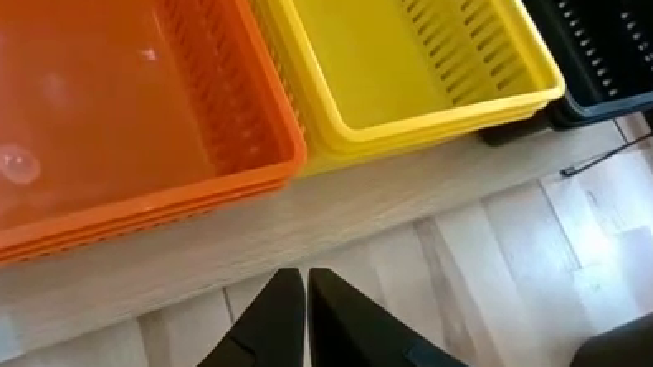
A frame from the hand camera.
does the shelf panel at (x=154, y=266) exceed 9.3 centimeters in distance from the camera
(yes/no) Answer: yes
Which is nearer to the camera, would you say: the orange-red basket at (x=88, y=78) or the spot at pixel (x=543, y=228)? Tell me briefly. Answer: It's the orange-red basket at (x=88, y=78).
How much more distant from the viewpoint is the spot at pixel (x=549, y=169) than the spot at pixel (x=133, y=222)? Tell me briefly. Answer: The spot at pixel (x=549, y=169) is 16.8 centimeters farther back.
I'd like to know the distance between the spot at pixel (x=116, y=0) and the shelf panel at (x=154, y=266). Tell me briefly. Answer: Roughly 12.2 centimeters.
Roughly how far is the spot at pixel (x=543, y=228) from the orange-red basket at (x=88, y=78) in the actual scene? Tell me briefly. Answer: Straight line: 28.5 centimeters.
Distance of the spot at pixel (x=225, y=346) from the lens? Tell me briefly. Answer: The spot at pixel (x=225, y=346) sits about 7.0 centimeters away.
